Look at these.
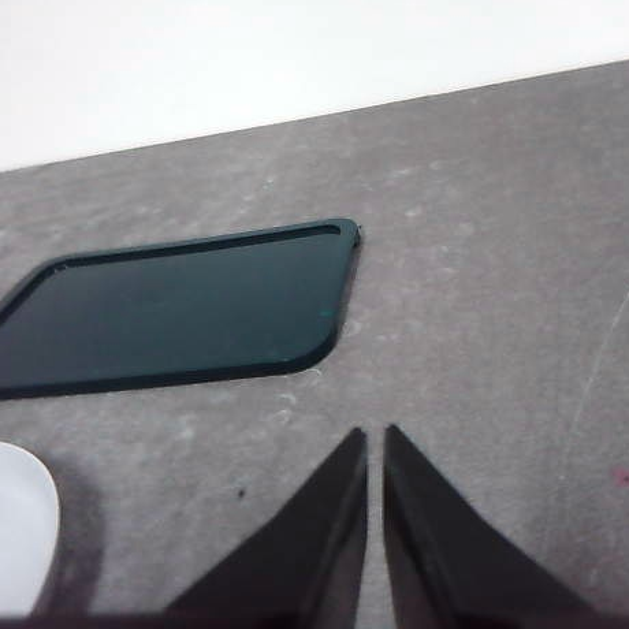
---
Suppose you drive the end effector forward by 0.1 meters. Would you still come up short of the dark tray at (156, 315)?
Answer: yep
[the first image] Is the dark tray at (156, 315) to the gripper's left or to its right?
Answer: left
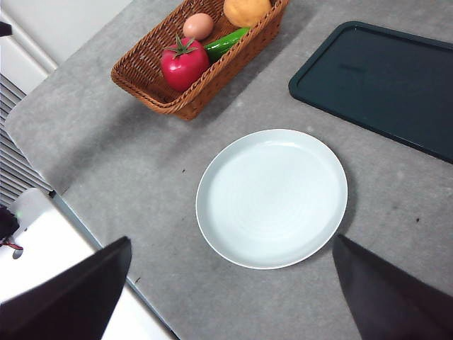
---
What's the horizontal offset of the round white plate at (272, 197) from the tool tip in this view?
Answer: 0.049 meters to the right
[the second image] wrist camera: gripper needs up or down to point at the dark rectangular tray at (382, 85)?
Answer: up
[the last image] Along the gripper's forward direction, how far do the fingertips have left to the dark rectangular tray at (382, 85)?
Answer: ~0.333 meters
